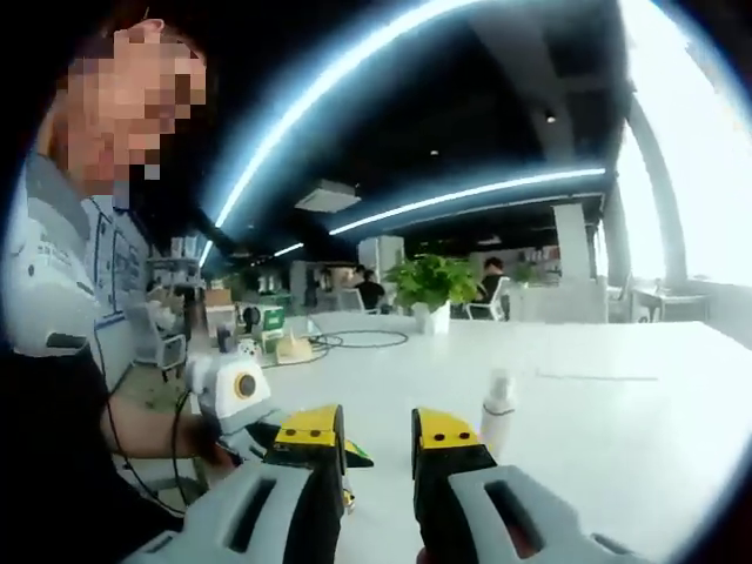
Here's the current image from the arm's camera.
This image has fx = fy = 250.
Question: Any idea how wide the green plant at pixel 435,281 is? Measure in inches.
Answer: ~7.8 in

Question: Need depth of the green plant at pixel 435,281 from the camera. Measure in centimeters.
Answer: ~89.9 cm

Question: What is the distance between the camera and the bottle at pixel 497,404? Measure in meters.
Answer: ~0.203 m

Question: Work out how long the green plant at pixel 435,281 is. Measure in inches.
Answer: ~11.3 in

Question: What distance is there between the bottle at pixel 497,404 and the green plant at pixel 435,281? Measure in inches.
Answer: ~28.1 in

